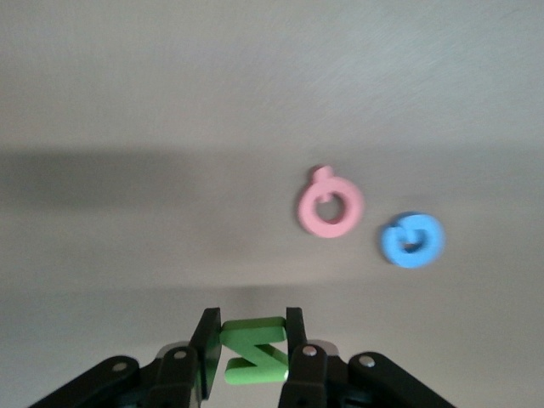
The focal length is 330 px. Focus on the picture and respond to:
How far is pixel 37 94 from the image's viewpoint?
155 mm

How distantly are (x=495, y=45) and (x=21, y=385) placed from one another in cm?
32.5

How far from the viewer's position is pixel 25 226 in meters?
0.171

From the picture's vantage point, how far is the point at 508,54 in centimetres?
16.7

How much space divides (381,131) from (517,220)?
10.1 cm

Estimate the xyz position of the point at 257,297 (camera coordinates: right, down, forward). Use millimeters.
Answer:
(-10, 53, 191)

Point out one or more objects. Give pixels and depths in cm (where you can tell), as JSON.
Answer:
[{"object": "pink ring-shaped letter", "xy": [331, 203]}, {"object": "green zigzag-shaped letter", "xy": [253, 350], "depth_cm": 15.0}, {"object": "blue round letter", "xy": [412, 240], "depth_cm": 18.1}]

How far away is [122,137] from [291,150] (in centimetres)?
8.5

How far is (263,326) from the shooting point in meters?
0.149

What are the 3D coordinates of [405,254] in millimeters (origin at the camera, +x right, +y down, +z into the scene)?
(73, 27, 183)

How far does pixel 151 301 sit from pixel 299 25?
0.166 m

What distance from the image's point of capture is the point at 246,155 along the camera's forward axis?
0.558 ft

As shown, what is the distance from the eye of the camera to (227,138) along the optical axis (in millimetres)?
167

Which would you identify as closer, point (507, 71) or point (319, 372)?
point (319, 372)

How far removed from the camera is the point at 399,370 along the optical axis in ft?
0.340

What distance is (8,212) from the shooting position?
168mm

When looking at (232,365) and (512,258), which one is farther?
(512,258)

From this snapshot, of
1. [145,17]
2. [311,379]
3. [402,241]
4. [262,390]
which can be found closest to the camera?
[311,379]
